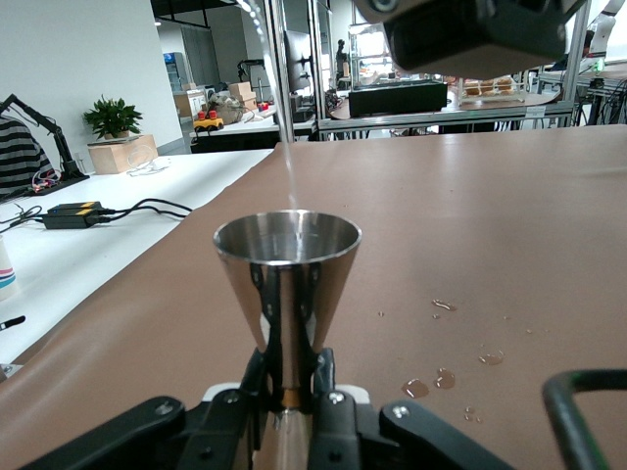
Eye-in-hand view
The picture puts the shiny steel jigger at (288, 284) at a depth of 10.5 cm.
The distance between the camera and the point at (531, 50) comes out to 16.6 cm.
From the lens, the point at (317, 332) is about 12.0 cm away.
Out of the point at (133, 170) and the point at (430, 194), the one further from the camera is the point at (133, 170).
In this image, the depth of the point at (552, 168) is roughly 84.6 cm.
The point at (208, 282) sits 52.1 cm from the camera.
